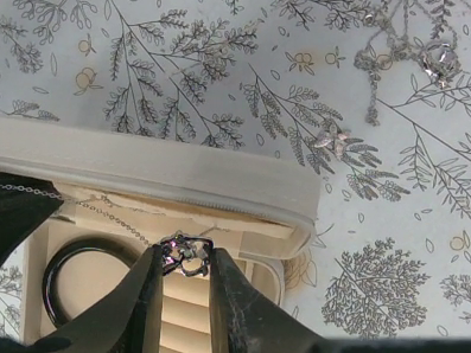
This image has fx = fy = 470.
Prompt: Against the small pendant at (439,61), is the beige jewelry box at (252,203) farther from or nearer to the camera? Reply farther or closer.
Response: closer

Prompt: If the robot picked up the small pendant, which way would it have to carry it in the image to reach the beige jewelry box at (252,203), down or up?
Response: down

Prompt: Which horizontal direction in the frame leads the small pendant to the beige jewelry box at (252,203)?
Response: left

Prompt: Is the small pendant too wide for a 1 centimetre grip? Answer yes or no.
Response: yes

